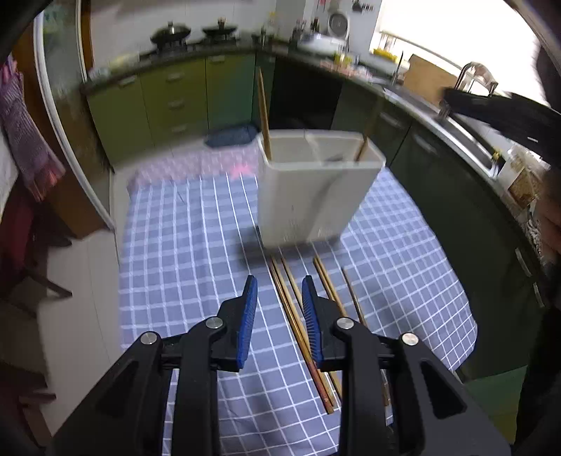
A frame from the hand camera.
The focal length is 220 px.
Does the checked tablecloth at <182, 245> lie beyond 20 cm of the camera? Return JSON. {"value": true}
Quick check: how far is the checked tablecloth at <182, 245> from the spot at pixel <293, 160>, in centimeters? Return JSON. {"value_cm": 20.7}
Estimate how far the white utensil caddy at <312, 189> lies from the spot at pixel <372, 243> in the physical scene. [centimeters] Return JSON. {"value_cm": 19.0}
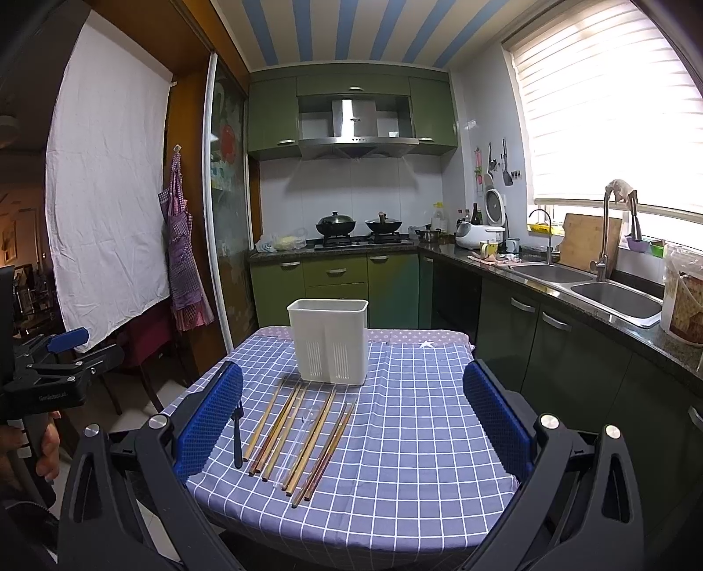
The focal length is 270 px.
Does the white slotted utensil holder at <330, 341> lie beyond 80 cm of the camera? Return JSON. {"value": false}
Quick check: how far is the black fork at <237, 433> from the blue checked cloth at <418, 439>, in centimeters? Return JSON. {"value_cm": 28.6}
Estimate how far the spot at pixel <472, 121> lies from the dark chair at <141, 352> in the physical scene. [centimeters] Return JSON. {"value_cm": 284.6}
